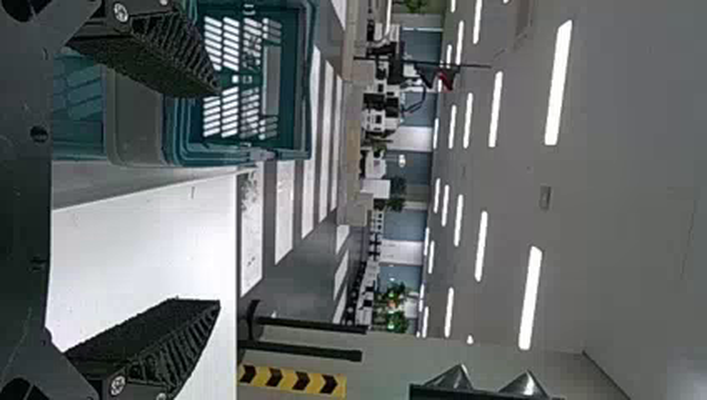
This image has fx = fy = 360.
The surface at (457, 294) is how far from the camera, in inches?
313.3
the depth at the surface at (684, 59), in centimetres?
216.6
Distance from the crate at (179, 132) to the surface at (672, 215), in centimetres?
281.0
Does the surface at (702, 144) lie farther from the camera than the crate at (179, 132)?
Yes
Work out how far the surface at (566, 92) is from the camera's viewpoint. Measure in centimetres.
365.4
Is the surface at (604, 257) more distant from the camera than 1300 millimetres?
Yes
